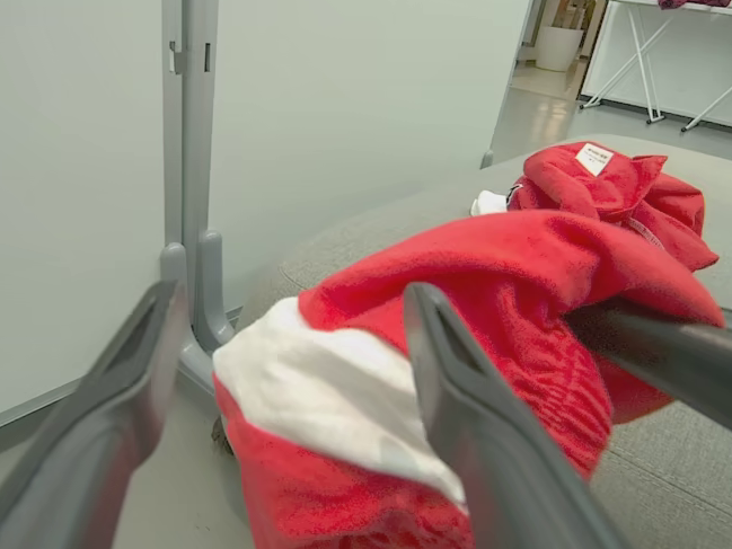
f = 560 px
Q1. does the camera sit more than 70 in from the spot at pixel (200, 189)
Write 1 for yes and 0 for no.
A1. 0

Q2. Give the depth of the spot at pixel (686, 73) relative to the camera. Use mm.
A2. about 3974 mm

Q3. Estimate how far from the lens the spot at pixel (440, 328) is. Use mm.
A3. about 92 mm

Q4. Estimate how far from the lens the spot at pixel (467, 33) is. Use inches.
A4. about 47.2 in

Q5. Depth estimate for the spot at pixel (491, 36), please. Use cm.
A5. about 129.2 cm

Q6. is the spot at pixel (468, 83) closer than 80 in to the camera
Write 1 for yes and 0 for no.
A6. 1

